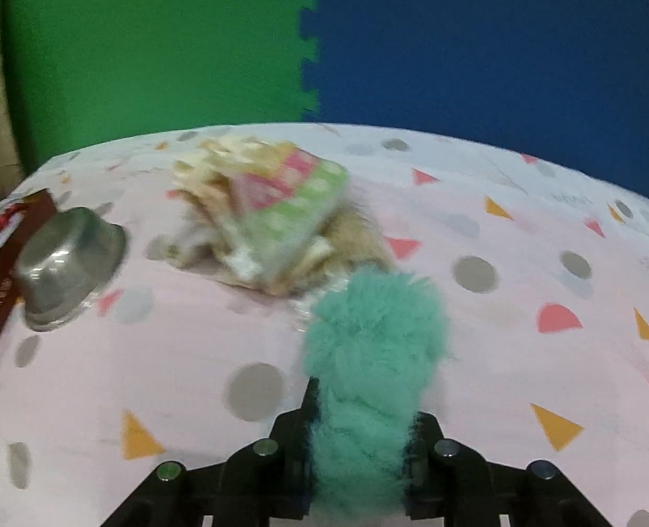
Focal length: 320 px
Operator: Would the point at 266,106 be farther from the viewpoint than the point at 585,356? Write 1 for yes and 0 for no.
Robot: 1
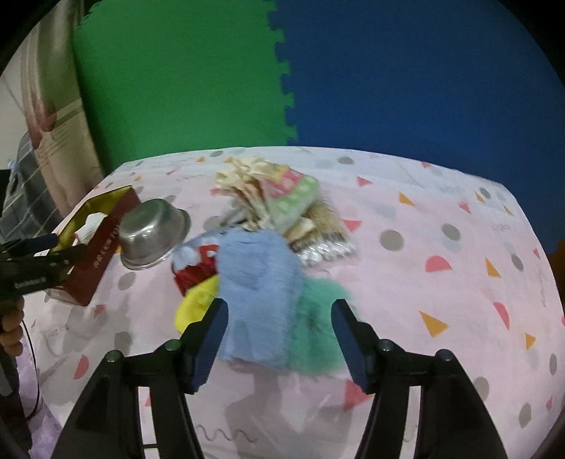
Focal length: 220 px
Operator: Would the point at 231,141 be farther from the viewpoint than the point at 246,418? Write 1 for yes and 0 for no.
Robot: 1
